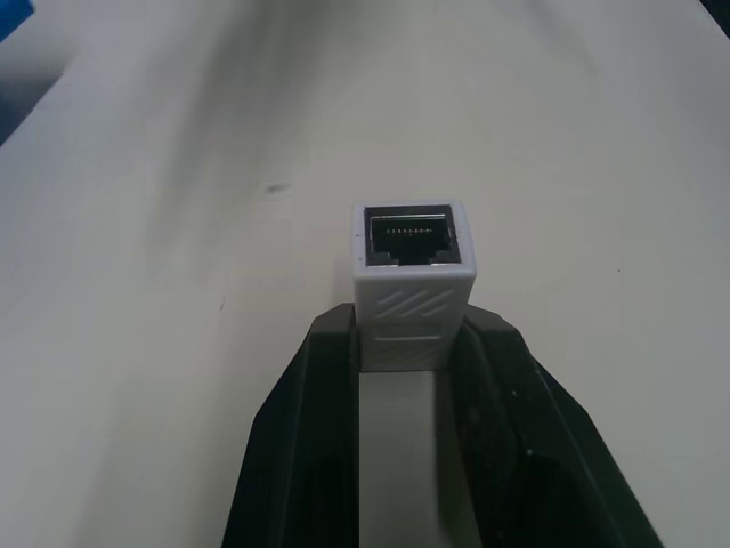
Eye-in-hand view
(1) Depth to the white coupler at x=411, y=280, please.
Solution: 7.4 centimeters.
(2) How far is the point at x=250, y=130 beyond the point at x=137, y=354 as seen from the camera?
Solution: 4.5 centimeters.
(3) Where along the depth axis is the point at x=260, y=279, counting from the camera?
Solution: 11.5 centimeters.
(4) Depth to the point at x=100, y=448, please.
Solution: 9.2 centimeters.
